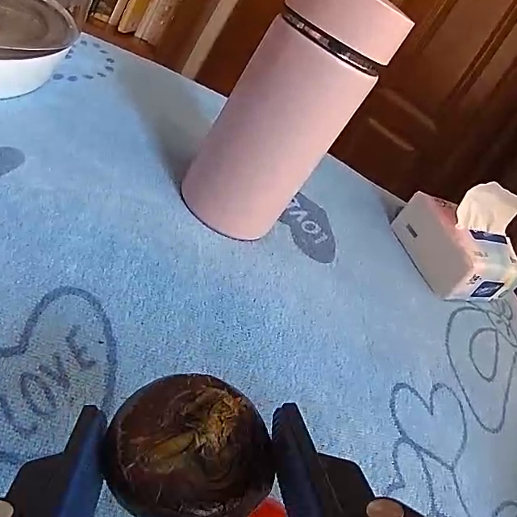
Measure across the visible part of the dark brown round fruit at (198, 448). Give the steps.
Actual span ≈ 3.8 cm
Edges: (119, 501), (256, 410)
Span in the image = √((256 - 119)² + (501 - 410)²) = 164 px
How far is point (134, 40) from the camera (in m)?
1.008
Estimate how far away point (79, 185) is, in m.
0.251
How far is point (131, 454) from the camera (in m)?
0.105
